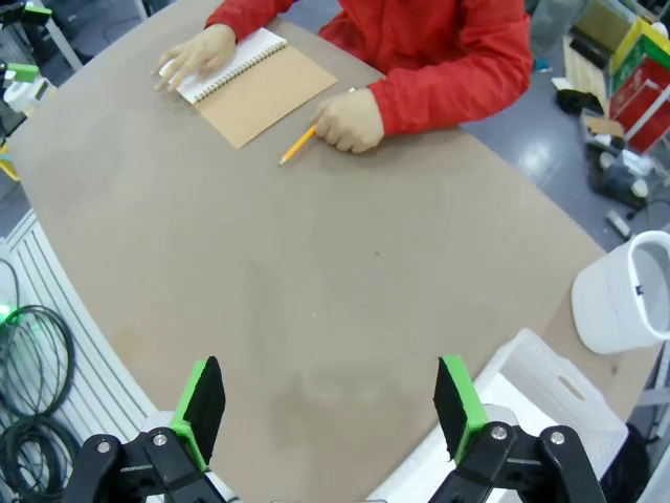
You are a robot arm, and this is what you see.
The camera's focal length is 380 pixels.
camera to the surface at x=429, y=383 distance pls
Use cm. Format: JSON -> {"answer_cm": 43.4}
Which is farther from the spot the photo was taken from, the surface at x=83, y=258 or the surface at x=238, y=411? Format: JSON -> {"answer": "surface at x=83, y=258"}
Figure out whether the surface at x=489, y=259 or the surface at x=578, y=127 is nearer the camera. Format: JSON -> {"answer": "surface at x=489, y=259"}
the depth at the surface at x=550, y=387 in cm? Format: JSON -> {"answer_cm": 40.3}
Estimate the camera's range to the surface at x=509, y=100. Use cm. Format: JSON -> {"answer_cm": 51.6}
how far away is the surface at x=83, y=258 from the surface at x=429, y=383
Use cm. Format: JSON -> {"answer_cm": 52.3}
